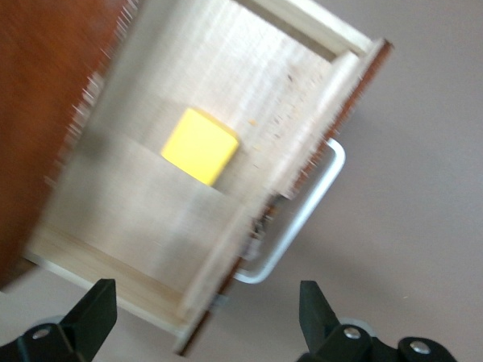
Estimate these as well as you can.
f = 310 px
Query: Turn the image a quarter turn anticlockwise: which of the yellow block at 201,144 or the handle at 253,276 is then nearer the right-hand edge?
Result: The handle.
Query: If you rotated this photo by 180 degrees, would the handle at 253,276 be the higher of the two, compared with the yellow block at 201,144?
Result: Yes.
